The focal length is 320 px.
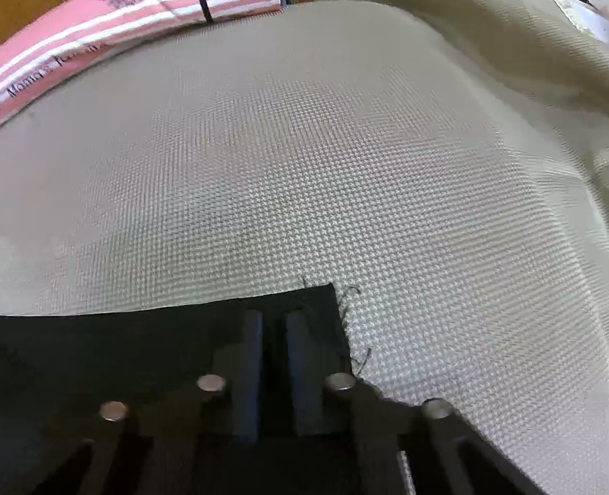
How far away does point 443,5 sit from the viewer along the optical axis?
27.7cm

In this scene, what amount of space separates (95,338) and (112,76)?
0.982 feet

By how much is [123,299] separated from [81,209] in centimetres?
8.8

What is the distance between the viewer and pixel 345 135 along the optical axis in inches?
7.53

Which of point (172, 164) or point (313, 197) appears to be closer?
point (313, 197)

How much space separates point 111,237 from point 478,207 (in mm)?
221

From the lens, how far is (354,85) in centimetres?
21.8

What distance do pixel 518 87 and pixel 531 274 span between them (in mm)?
275

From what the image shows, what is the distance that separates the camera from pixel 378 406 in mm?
74

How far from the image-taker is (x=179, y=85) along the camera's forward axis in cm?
23.9

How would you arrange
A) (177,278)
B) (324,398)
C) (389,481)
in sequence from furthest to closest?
(177,278), (324,398), (389,481)

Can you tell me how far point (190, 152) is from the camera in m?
0.196

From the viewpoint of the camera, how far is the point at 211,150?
19.5cm

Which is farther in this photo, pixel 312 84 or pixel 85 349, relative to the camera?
pixel 312 84

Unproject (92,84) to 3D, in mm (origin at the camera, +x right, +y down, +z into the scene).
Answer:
(-242, -192, 270)

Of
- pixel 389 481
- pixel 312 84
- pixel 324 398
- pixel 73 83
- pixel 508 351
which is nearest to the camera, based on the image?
pixel 389 481

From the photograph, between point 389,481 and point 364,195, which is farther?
point 364,195

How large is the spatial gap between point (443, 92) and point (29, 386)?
1.157 feet

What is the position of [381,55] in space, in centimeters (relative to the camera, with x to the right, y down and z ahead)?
(7.4, -17.0, 24.0)

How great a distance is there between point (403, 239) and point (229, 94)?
172mm

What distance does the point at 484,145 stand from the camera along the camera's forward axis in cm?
18.4

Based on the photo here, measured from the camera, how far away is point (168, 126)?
212 millimetres

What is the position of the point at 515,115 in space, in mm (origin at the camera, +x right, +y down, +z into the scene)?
(204, -121, 231)
